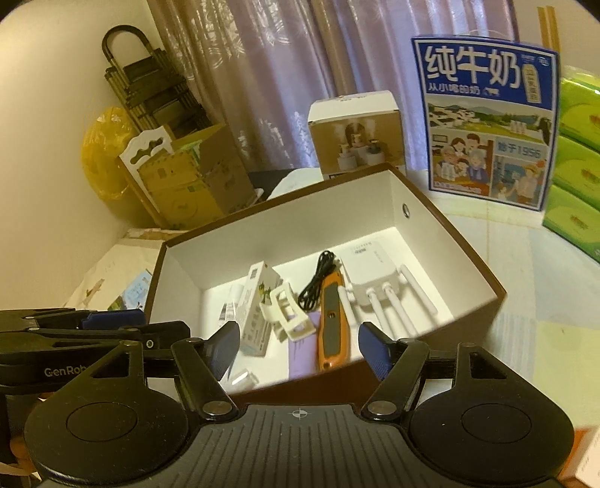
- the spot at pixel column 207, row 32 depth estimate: 113 cm
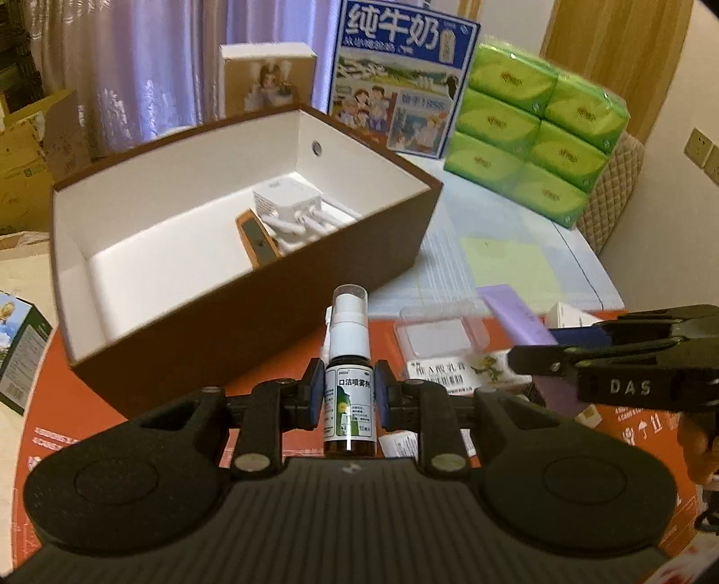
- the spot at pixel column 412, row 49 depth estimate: 43 cm
